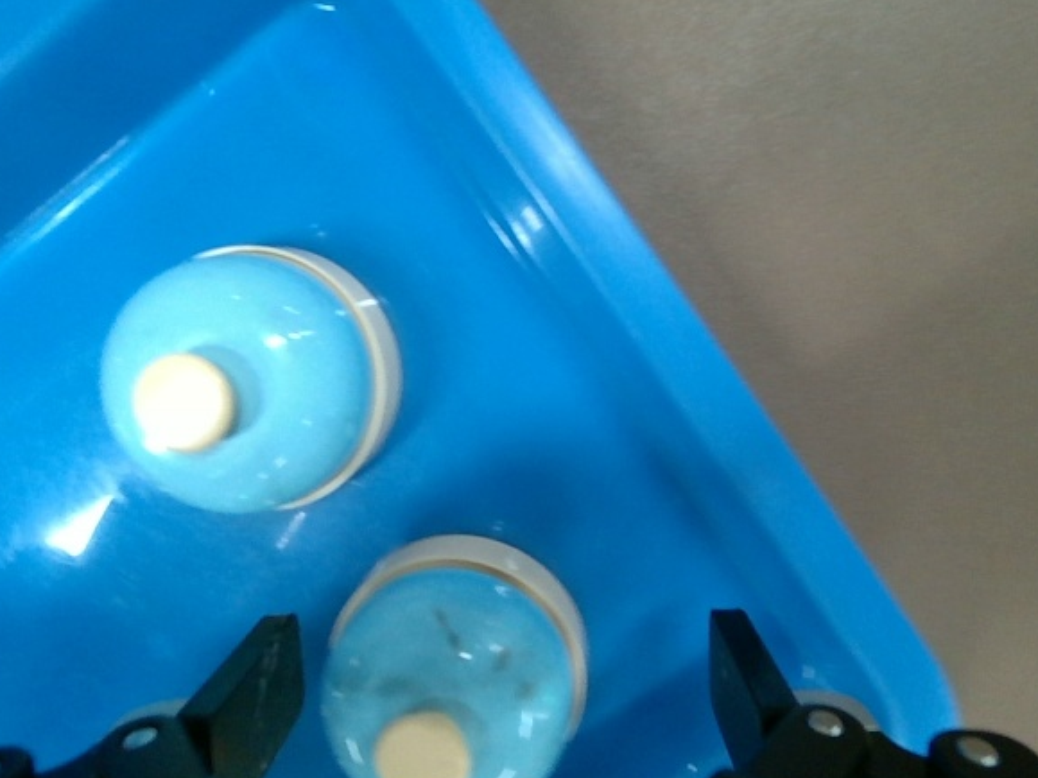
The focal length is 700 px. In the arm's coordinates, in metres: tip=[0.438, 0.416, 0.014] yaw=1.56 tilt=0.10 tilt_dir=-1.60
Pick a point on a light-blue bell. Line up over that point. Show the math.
Light-blue bell: at (454, 667)
Where the gripper would land: (505, 624)
Error right in the image ≈ -0.008 m
Error up in the image ≈ 0.001 m
Image right, in the arm's axes = (cos(yaw), sin(yaw)) = (cos(1.56), sin(1.56)) = (0.011, 1.000)
Image up, in the arm's axes = (-sin(yaw), cos(yaw)) = (-1.000, 0.011)
Move = error right × image right + error up × image up = -0.008 × (0.011, 1.000) + 0.001 × (-1.000, 0.011) = (-0.001, -0.008) m
Goal = tip + move = (0.438, 0.416) + (-0.001, -0.008) = (0.437, 0.408) m
Length of the move = √((-0.001)² + (-0.008)²) = 0.008 m
Already lined up (within 0.02 m)? 0.008 < 0.02, so yes
